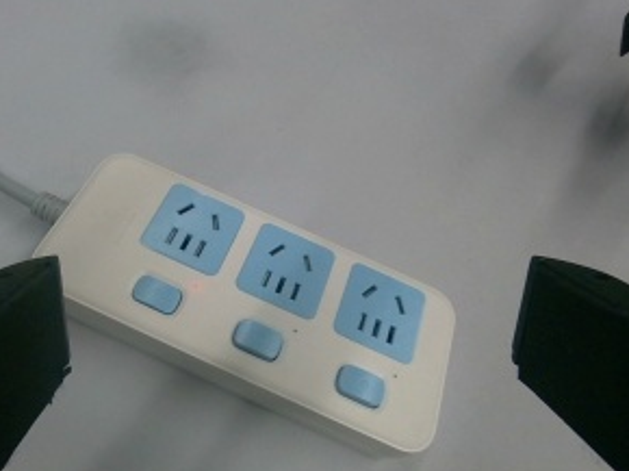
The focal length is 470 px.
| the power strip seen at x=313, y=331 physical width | 0.07 m |
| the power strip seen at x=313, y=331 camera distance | 0.18 m |
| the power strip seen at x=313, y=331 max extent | 0.16 m |
